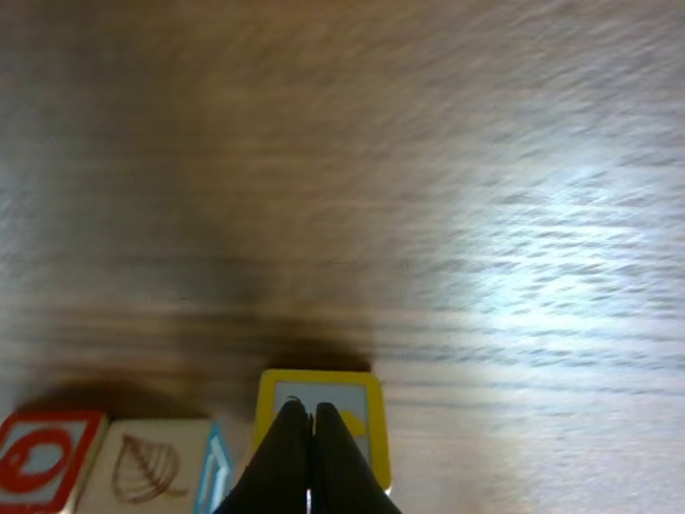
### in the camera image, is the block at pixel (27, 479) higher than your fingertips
No

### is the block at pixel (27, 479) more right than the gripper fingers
No

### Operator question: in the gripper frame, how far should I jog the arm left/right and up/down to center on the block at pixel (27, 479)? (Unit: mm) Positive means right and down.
[-70, 28]

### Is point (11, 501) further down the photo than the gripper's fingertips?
Yes

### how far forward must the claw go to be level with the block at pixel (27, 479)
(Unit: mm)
10

